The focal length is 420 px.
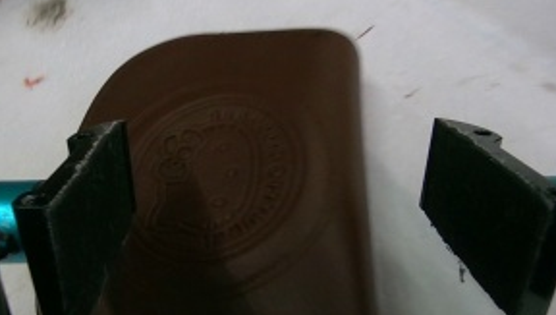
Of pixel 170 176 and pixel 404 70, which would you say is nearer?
pixel 170 176

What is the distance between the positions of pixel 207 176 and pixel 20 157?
107 mm

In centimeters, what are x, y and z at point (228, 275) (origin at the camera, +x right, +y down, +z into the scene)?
(-1.1, 2.7, 9.4)

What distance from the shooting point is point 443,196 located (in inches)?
3.92

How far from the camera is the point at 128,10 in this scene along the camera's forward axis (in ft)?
0.68

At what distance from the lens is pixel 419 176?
0.418ft

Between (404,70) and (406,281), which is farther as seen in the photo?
(404,70)

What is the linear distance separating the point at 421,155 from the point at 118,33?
14.9 centimetres

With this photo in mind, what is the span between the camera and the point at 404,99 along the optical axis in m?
0.14

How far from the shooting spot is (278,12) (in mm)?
182

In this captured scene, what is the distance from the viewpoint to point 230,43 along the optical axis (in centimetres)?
12.6

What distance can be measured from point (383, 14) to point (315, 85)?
0.253ft

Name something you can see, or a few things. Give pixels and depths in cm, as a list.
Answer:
- pouch (232, 200): 10.0 cm

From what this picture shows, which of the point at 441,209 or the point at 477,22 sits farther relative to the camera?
the point at 477,22

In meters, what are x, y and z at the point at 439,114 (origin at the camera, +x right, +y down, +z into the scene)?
(0.051, -0.013, 0.138)

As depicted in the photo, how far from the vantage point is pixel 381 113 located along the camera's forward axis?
143mm

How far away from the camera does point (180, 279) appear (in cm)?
9.6

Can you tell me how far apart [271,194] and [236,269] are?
1.9cm
